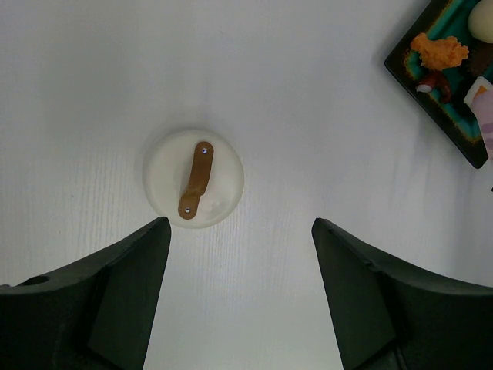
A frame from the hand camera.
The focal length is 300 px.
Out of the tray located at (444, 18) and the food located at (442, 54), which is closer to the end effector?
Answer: food
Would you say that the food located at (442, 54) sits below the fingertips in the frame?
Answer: no
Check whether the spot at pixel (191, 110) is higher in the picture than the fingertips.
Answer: yes
